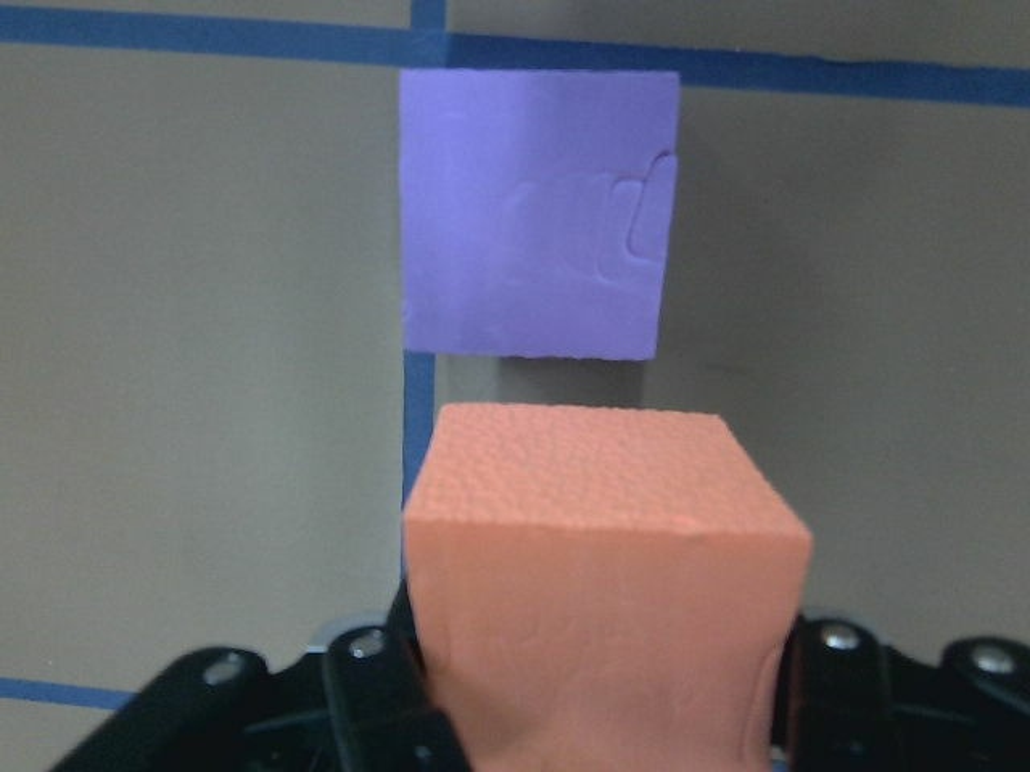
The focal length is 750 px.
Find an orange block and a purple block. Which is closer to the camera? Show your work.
Orange block: pixel (604, 586), depth ≈ 10.6 cm
Purple block: pixel (539, 208), depth ≈ 16.3 cm
Comparison: 10.6 < 16.3
Closer: orange block
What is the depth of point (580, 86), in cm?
15.5
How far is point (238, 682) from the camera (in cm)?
9.7
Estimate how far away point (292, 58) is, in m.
0.216
